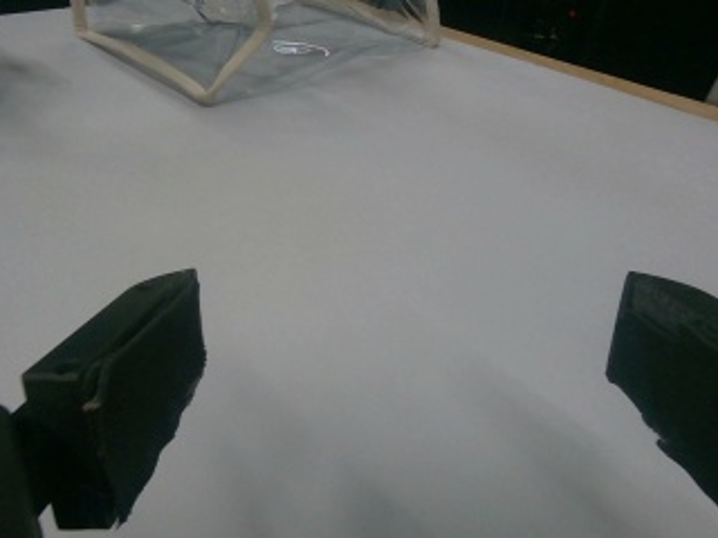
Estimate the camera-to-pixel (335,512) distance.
5 in
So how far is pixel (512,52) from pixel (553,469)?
16 in
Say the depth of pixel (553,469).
6 in
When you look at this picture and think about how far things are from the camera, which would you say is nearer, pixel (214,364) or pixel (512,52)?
Pixel (214,364)
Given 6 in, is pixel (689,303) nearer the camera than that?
Yes
